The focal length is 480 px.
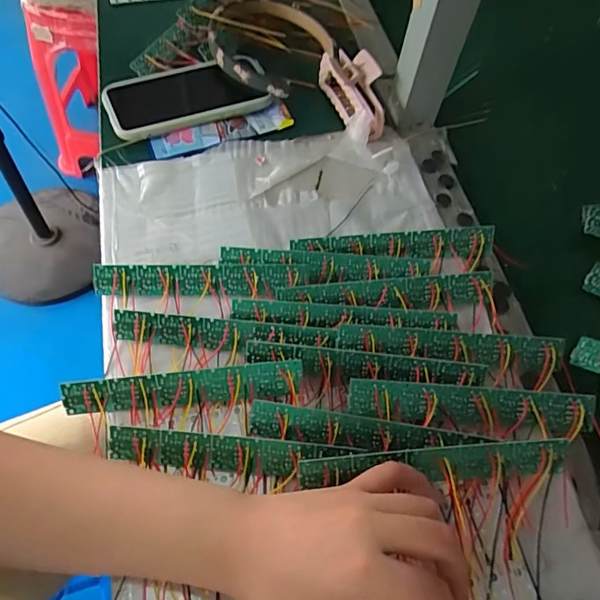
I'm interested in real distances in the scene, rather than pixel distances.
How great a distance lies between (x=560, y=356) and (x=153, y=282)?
1.065ft

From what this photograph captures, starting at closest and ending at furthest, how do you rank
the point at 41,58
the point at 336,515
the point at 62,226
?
the point at 336,515
the point at 41,58
the point at 62,226

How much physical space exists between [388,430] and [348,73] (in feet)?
1.135

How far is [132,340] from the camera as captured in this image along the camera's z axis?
374 millimetres

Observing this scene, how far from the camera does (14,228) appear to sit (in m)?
1.172

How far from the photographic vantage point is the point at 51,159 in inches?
49.26

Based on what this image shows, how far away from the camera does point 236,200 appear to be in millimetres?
452

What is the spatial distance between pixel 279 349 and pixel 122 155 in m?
0.268

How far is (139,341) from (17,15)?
1046 millimetres

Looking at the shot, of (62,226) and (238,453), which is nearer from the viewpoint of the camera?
(238,453)

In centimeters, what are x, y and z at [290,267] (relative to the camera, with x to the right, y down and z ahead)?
(-0.8, -2.6, 39.7)

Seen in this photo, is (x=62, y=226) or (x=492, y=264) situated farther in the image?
(x=62, y=226)

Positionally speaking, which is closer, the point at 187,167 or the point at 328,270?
the point at 328,270

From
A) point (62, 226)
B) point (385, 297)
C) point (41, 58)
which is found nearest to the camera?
point (385, 297)

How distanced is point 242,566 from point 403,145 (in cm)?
40.2

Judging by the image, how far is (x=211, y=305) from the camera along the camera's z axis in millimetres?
399

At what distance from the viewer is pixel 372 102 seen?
1.595 feet

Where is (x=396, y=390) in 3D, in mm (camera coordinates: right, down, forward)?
(69, 64, 345)

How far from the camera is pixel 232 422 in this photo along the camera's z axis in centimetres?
34.8

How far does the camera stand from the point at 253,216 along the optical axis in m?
0.447

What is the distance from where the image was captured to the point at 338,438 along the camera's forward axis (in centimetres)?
33.6

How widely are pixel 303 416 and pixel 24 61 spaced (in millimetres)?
1191

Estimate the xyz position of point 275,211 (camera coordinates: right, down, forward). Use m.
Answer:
(-0.022, -0.081, 0.449)
